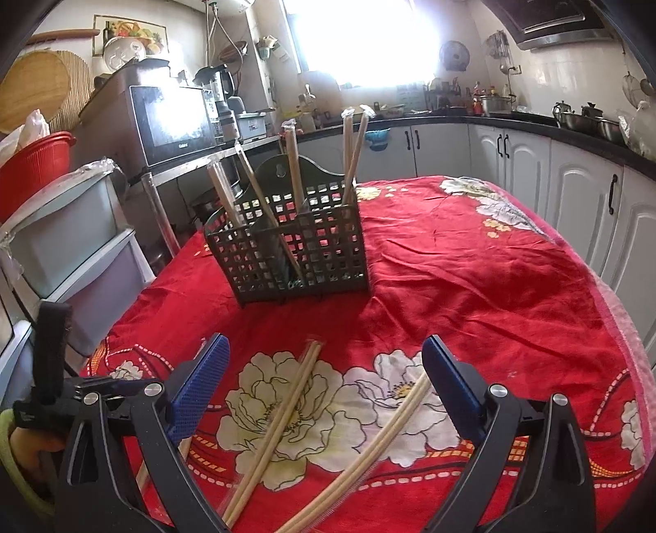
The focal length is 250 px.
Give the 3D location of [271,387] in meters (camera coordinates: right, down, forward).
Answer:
(-0.049, 0.105, 0.203)

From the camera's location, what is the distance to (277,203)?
31.6 cm

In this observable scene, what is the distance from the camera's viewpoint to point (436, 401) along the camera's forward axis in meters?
0.159

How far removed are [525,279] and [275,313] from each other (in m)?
0.298

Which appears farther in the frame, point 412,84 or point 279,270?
point 412,84

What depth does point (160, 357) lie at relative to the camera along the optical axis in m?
0.258

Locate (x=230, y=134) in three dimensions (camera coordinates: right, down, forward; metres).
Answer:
(-0.419, -0.592, 0.935)

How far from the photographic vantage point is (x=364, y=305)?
27.1 centimetres

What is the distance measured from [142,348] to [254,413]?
224 mm

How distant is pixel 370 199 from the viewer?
522mm

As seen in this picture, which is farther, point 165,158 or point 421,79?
point 421,79

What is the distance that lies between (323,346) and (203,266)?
322 mm

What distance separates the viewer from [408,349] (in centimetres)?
21.0

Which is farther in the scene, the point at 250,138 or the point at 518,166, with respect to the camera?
the point at 250,138

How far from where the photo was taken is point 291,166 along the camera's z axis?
0.283 metres

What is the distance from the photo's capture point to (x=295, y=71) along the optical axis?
1635 mm

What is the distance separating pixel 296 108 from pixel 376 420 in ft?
7.248
